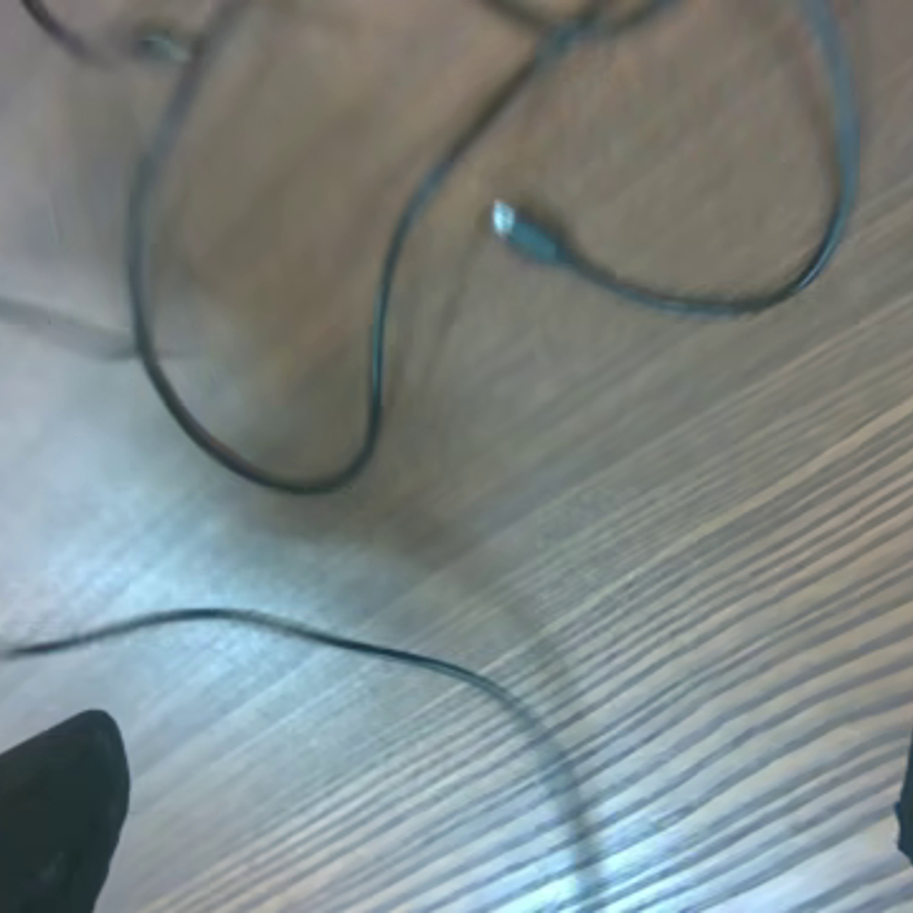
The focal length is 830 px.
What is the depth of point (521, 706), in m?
0.28
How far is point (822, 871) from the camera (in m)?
0.25
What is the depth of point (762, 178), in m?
0.23
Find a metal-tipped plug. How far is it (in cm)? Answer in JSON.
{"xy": [526, 232], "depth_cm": 24.9}
